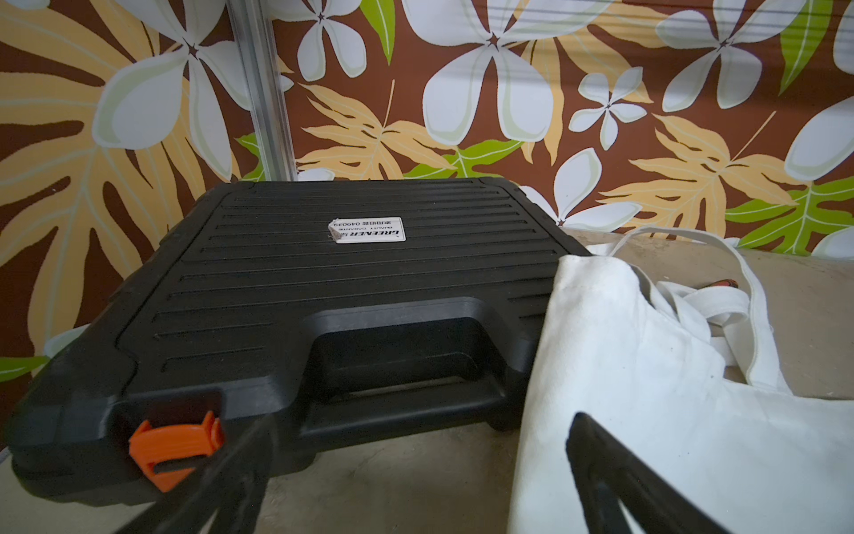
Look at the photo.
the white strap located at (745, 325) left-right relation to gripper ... Right.
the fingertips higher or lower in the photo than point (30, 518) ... Higher.
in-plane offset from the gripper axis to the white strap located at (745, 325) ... Right 283 millimetres and down 76 millimetres.
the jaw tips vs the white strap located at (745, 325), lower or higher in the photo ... Lower.
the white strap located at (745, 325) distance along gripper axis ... 148 millimetres.
